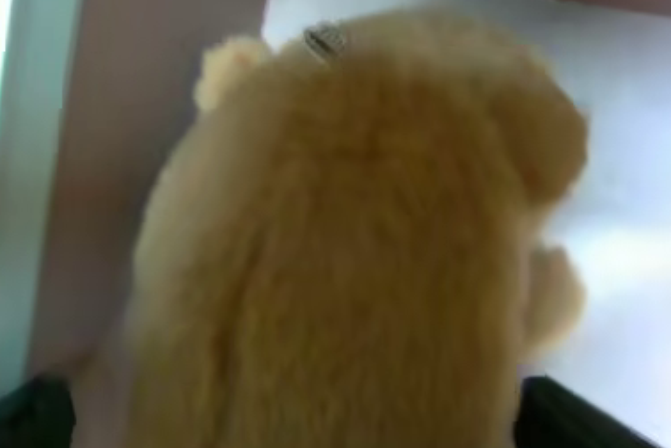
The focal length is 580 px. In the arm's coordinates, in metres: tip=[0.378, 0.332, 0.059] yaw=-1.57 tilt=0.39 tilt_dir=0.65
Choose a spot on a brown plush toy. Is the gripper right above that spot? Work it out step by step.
Brown plush toy: pixel (343, 272)
Going straight down, the gripper lands at: (283, 410)
Offset right in the picture ≈ 0.012 m
Offset up in the picture ≈ 0.027 m
Picture right, in the arm's axes = (cos(yaw), sin(yaw)) = (cos(-1.57), sin(-1.57)) = (0.001, -1.000)
Picture up, in the arm's axes = (-sin(yaw), cos(yaw)) = (1.000, 0.001)
Move = offset right · picture right + offset up · picture up = 0.012 · (0.001, -1.000) + 0.027 · (1.000, 0.001) = (0.027, -0.012) m
Target = tip + move = (0.378, 0.332) + (0.027, -0.012) = (0.405, 0.320) m
Distance to move = √(0.027² + (-0.012)²) = 0.030 m
Lined up (within 0.02 m)? 0.030 ≥ 0.02, so no
